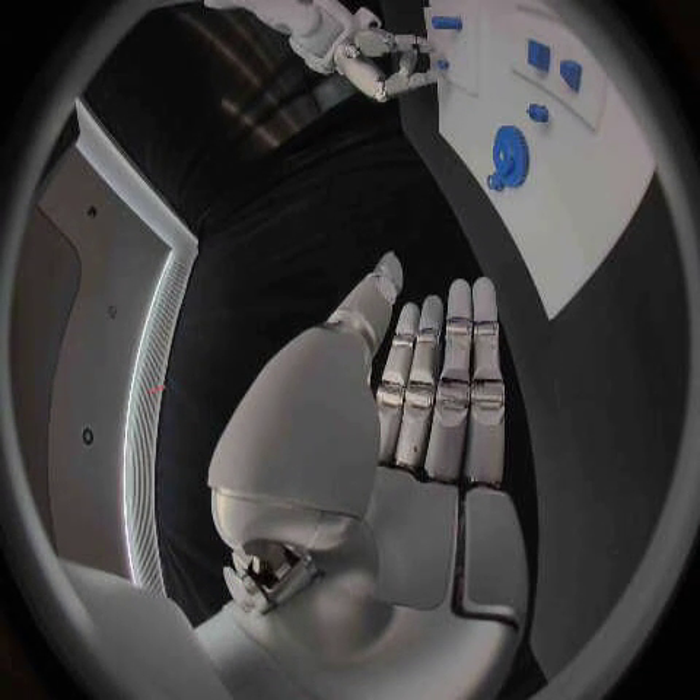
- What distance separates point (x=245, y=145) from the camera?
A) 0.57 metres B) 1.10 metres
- B
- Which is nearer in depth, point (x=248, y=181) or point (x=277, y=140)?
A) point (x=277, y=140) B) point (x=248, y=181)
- A
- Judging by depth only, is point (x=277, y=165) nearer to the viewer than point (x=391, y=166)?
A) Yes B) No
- B
